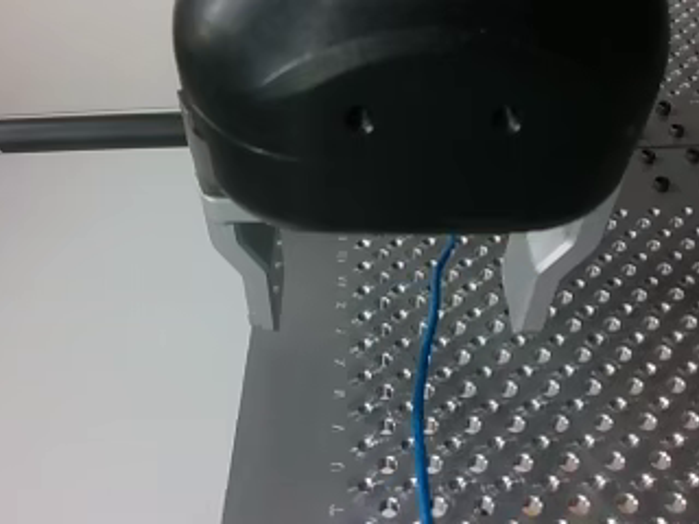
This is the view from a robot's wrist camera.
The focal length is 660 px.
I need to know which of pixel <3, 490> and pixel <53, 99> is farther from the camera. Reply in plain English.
Pixel <53, 99>, by depth.
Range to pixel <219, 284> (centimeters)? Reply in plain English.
Maybe 41.1 centimeters.
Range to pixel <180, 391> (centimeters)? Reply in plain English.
35.0 centimeters or so.
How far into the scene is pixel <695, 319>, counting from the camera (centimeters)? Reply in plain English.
35.1 centimeters.
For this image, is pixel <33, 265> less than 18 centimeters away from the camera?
No
